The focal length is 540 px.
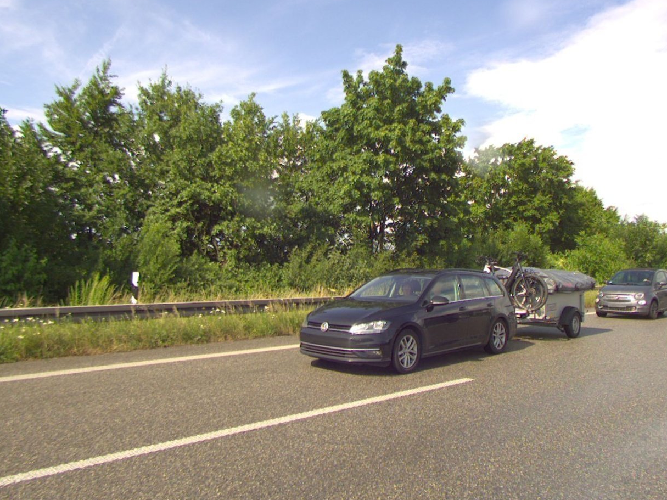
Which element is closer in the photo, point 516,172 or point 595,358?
point 595,358

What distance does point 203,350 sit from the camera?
937 centimetres

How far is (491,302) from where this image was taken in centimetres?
924

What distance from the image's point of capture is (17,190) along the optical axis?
11510 millimetres

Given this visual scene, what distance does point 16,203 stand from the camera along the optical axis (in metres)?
11.7

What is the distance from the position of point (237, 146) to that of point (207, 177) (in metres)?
2.59

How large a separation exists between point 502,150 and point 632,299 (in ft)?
71.3

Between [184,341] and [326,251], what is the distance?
10.4 metres

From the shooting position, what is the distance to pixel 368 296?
8658 millimetres

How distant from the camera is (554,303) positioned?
11413 mm

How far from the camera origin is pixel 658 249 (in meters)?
35.2

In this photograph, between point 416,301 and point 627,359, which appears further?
point 627,359

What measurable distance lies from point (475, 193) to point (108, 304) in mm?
32537

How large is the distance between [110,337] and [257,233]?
10784mm

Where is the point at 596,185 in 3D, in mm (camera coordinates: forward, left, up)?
(45361, -21462, 5062)

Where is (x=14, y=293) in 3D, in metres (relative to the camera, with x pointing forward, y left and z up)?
(10.93, 6.52, -0.87)

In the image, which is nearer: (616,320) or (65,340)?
(65,340)

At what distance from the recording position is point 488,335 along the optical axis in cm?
903

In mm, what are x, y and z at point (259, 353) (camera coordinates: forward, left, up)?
(9071, 1242, -1671)

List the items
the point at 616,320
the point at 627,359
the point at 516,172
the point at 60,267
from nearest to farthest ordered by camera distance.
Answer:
the point at 627,359
the point at 60,267
the point at 616,320
the point at 516,172

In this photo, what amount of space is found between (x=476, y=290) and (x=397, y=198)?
1296cm

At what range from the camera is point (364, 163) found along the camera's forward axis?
18.9 m

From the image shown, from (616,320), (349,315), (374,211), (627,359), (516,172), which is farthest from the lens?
(516,172)
